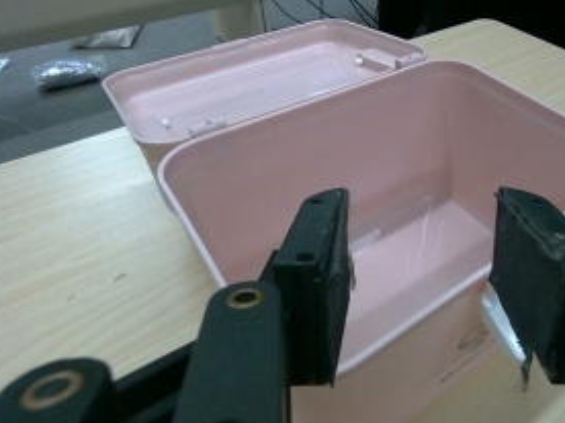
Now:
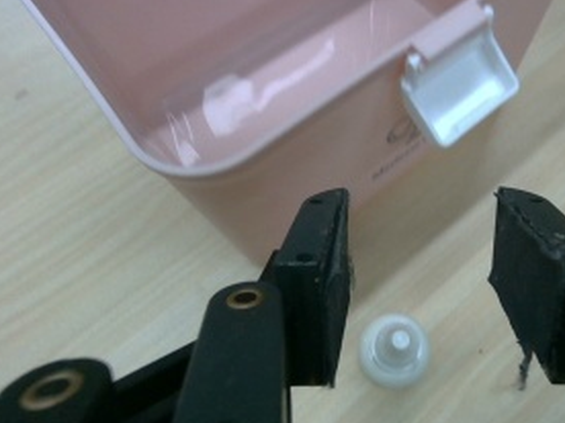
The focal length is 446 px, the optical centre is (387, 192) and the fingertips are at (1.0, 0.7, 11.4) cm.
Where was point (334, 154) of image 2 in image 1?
[415, 359]
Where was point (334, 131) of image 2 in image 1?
[421, 340]
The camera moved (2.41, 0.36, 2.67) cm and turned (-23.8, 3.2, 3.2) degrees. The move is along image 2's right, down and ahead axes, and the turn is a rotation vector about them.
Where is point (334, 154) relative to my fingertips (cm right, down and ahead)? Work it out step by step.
Match in image 1: (415, 359)
Lens distortion: small
Without the rotation = (415, 359) rotated by (23.8, -3.2, -3.2) degrees = (392, 165)
Parallax in x = 392 - 334 = 58 px
Pixels from centre = 392 - 387 = 5 px
Depth = (focal length * move right - pixels from centre * move ahead) / parallax = (446 * 2.41 - 5 * 2.67) / 58 = (1074.86 - 13.35) / 58 = 1061.51 / 58 = 18.3 cm
Right of the camera = (x - centre x) * depth / focal length = (334 - 387) * 18.3 / 446 = -2.2 cm
Down from the camera = (y - centre y) * depth / focal length = (154 - 192) * 18.3 / 446 = -1.6 cm
From the fingertips = (right, down, depth) - fingertips = (-2.2, -1.6, 18.3) - (1.0, 0.7, 11.4) = (-3.2, -2.3, 6.9) cm
If I closed now, would that point be between the fingertips? no
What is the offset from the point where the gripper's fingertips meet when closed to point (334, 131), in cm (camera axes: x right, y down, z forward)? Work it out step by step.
Match in image 1: (421, 340)
Lens distortion: small
Without the rotation = (421, 340) rotated by (23.8, -3.2, -3.2) degrees = (397, 148)
Parallax in x = 397 - 334 = 63 px
Pixels from centre = 397 - 387 = 10 px
Depth = (focal length * move right - pixels from centre * move ahead) / parallax = (446 * 2.41 - 10 * 2.67) / 63 = (1074.86 - 26.7) / 63 = 1048.16 / 63 = 16.6 cm
Right of the camera = (x - centre x) * depth / focal length = (334 - 387) * 16.6 / 446 = -2.0 cm
Down from the camera = (y - centre y) * depth / focal length = (131 - 192) * 16.6 / 446 = -2.3 cm
From the fingertips = (right, down, depth) - fingertips = (-2.0, -2.3, 16.6) - (1.0, 0.7, 11.4) = (-3.0, -3.0, 5.2) cm
If I closed now, would that point be between the fingertips? no
